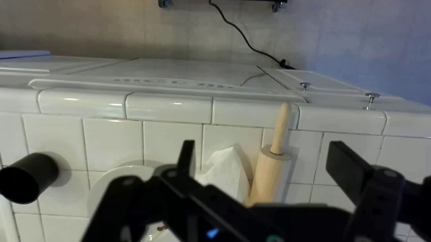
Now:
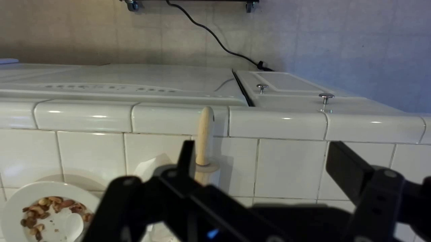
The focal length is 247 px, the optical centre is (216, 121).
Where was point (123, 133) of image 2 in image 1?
[202, 124]
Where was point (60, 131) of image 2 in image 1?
[146, 121]
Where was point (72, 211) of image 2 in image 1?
hidden
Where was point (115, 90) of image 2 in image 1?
[182, 85]
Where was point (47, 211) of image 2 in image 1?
hidden
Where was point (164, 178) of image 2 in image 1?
on the gripper
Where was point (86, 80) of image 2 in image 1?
[141, 74]
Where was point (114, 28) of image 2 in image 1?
[143, 24]
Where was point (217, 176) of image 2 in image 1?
[290, 164]
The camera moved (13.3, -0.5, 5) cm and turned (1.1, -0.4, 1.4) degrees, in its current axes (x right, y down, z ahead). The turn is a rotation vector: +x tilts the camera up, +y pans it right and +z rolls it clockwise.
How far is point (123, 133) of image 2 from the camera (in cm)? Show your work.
Match in image 1: (202, 124)
Lens distortion: small
Corrected for the turn = (202, 124) rotated by (-1.1, 0.4, -1.4) degrees = (204, 129)
Parallax in x = 204 - 123 = 81 px
Pixels from centre = 204 - 216 = -12 px
Depth = (focal length * move right - pixels from centre * move ahead) / parallax = (247 * 13.3 - (-12) * 5) / 81 = (3285.1 - (-60)) / 81 = 3345.1 / 81 = 41.3 cm
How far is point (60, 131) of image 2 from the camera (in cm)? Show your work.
Match in image 1: (146, 121)
Lens distortion: small
Corrected for the turn = (146, 121) rotated by (-1.1, 0.4, -1.4) degrees = (148, 127)
Parallax in x = 148 - 60 = 88 px
Pixels from centre = 148 - 216 = -68 px
Depth = (focal length * move right - pixels from centre * move ahead) / parallax = (247 * 13.3 - (-68) * 5) / 88 = (3285.1 - (-340)) / 88 = 3625.1 / 88 = 41.2 cm
